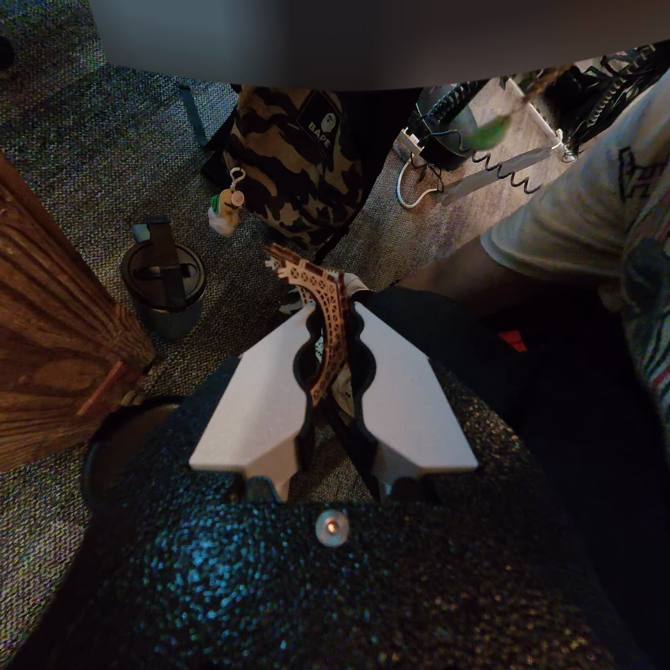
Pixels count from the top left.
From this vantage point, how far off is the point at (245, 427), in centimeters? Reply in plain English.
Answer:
Measured from the camera, the point at (245, 427) is 7.2cm away.
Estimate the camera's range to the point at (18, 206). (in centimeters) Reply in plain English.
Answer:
Measured from the camera, the point at (18, 206) is 12.8cm away.
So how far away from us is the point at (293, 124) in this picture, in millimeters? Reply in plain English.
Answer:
Along the camera's viewing axis, the point at (293, 124) is 457mm out.
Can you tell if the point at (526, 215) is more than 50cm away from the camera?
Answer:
no
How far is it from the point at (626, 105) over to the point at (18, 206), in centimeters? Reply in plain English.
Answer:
The direct distance between the point at (626, 105) and the point at (18, 206) works out to 291.3cm.
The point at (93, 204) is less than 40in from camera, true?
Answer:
yes
